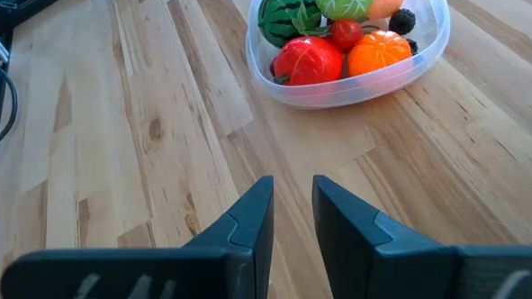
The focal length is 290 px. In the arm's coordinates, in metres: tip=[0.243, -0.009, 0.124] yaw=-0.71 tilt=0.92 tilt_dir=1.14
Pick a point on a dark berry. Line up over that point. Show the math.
Dark berry: at (401, 22)
Going straight down, the gripper lands at: (342, 247)
Error right in the image ≈ 0.082 m
Error up in the image ≈ 0.196 m
Image right, in the arm's axes = (cos(yaw), sin(yaw)) = (cos(-0.71), sin(-0.71)) = (0.758, -0.652)
Image up, in the arm's axes = (-sin(yaw), cos(yaw)) = (0.652, 0.758)
Move = error right × image right + error up × image up = 0.082 × (0.758, -0.652) + 0.196 × (0.652, 0.758) = (0.190, 0.095) m
Goal = tip + move = (0.243, -0.009) + (0.190, 0.095) = (0.433, 0.086) m
Length of the move = √(0.190² + 0.095²) = 0.212 m
Already lined up (within 0.02 m)? 0.212 ≥ 0.02, so no
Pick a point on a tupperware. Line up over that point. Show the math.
Tupperware: at (351, 90)
Going straight down, the gripper lands at: (342, 247)
Error right in the image ≈ 0.026 m
Error up in the image ≈ 0.122 m
Image right, in the arm's axes = (cos(yaw), sin(yaw)) = (cos(-0.71), sin(-0.71)) = (0.758, -0.652)
Image up, in the arm's axes = (-sin(yaw), cos(yaw)) = (0.652, 0.758)
Move = error right × image right + error up × image up = 0.026 × (0.758, -0.652) + 0.122 × (0.652, 0.758) = (0.099, 0.076) m
Goal = tip + move = (0.243, -0.009) + (0.099, 0.076) = (0.342, 0.067) m
Length of the move = √(0.099² + 0.076²) = 0.125 m
Already lined up (within 0.02 m)? 0.125 ≥ 0.02, so no
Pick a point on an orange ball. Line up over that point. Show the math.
Orange ball: at (382, 49)
Going straight down, the gripper lands at: (342, 247)
Error right in the image ≈ 0.057 m
Error up in the image ≈ 0.156 m
Image right, in the arm's axes = (cos(yaw), sin(yaw)) = (cos(-0.71), sin(-0.71)) = (0.758, -0.652)
Image up, in the arm's axes = (-sin(yaw), cos(yaw)) = (0.652, 0.758)
Move = error right × image right + error up × image up = 0.057 × (0.758, -0.652) + 0.156 × (0.652, 0.758) = (0.145, 0.081) m
Goal = tip + move = (0.243, -0.009) + (0.145, 0.081) = (0.388, 0.072) m
Length of the move = √(0.145² + 0.081²) = 0.166 m
Already lined up (within 0.02 m)? 0.166 ≥ 0.02, so no
